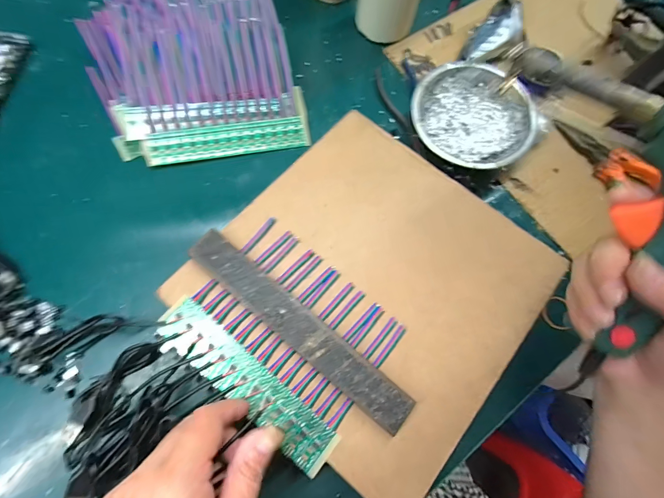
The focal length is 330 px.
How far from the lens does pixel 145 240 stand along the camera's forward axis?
1.043 feet

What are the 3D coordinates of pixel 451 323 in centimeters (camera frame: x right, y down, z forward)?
(10.2, 6.3, 28.2)

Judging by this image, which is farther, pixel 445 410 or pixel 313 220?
pixel 313 220

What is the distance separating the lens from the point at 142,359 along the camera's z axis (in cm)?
28.2

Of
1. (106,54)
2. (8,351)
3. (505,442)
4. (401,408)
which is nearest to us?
(401,408)

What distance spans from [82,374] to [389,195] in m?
0.31

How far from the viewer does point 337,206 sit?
1.017 feet

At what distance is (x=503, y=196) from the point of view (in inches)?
14.39

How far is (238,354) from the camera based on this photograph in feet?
0.86

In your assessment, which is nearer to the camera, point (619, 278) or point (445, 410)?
point (619, 278)

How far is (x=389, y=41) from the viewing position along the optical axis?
40.8 cm

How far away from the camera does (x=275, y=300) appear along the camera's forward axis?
10.25 inches

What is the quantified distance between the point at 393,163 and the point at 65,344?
12.75 inches

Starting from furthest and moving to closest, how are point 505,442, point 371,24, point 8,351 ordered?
point 505,442, point 371,24, point 8,351

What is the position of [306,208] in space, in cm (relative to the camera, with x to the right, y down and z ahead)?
(-2.3, -3.7, 30.5)

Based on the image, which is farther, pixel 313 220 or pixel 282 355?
pixel 313 220

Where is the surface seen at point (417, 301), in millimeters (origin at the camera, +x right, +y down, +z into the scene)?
(74, 45, 288)

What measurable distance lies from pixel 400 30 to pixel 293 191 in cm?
26.1

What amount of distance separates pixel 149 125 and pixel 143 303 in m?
0.17

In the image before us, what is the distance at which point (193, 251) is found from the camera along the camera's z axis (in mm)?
269

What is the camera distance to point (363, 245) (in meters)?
0.30

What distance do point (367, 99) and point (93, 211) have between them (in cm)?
31.3

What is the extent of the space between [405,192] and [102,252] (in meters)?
0.29
